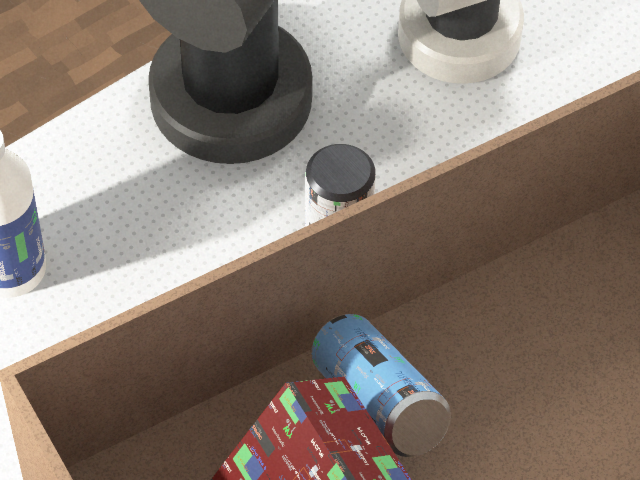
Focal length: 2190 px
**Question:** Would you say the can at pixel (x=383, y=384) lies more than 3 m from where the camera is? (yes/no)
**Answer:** no

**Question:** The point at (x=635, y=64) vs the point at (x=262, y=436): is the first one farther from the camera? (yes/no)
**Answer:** yes

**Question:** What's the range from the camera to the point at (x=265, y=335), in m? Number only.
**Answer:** 1.7

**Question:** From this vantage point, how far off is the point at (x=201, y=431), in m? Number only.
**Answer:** 1.7

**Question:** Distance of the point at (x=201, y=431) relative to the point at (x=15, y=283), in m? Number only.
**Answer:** 0.2

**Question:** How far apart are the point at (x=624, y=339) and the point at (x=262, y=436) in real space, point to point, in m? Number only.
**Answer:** 0.4

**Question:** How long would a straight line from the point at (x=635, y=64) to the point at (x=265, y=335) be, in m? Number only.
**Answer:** 0.4

